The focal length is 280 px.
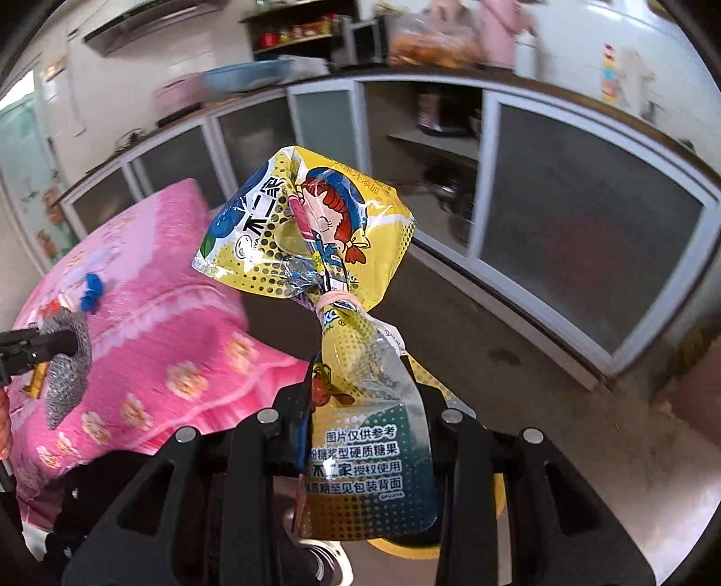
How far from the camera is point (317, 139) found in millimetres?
1231

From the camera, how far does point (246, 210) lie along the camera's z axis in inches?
4.43

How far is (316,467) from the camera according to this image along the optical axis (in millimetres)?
67

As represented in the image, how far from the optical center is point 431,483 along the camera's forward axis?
62mm

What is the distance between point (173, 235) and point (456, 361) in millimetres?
816

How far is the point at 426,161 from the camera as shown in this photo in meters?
1.201

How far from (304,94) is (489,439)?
1460 mm

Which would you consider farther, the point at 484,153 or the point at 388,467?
the point at 484,153

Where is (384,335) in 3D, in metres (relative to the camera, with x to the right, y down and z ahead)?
(0.009, 0.016, 0.105)

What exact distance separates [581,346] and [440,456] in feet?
2.635

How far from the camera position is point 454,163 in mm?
1262

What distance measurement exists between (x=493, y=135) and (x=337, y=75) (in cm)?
68.4

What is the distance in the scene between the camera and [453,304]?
0.955m

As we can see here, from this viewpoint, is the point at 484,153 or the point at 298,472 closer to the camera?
the point at 298,472

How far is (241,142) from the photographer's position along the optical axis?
124.7cm

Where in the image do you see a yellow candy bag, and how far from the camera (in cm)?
(311, 235), 11.6 cm

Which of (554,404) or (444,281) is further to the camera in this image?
(444,281)

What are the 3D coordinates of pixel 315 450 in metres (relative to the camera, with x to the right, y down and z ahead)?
(-0.013, 0.046, 0.071)
